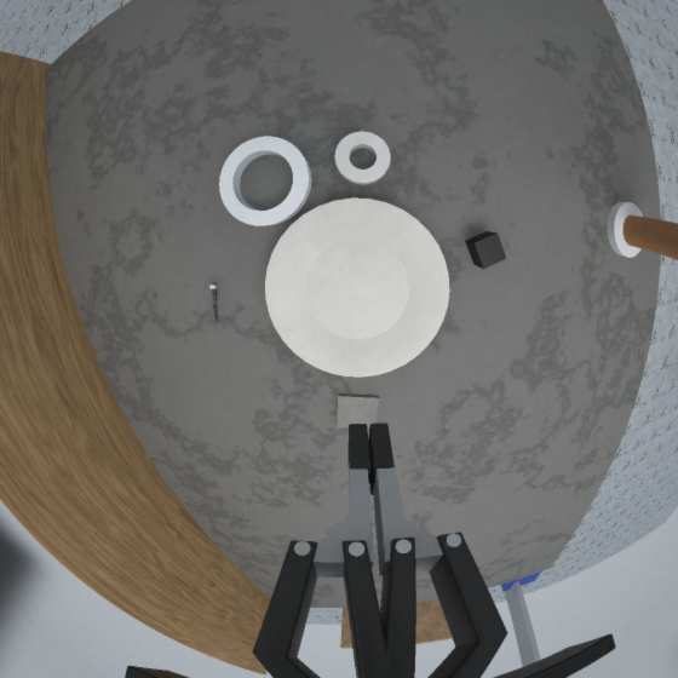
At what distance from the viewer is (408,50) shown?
0.26m

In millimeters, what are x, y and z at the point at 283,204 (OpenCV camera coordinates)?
(-65, -159, 329)

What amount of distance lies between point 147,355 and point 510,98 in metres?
0.68

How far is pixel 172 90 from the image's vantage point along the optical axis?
0.931 ft

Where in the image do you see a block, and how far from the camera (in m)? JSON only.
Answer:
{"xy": [486, 250], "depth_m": 0.325}

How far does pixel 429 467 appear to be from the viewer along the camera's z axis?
0.51 m

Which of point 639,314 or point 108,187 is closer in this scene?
point 108,187

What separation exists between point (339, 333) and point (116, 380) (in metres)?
0.45

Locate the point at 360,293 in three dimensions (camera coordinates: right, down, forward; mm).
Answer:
(27, -58, 387)

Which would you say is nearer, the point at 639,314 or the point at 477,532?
the point at 639,314

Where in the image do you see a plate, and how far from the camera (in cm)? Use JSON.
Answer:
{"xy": [357, 287], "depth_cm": 38.4}

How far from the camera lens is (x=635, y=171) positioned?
27.3 centimetres

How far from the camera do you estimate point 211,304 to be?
407mm

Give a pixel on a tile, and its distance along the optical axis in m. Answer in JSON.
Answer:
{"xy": [356, 409], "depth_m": 0.451}

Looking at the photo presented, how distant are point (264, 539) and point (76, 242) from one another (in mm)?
775

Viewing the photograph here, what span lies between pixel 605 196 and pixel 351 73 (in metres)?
0.41

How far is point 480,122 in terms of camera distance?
292mm

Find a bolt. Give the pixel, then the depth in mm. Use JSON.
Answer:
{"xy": [214, 300], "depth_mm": 395}

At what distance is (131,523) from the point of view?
432 millimetres

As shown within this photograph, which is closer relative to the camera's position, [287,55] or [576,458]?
[287,55]

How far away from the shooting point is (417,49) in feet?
0.84
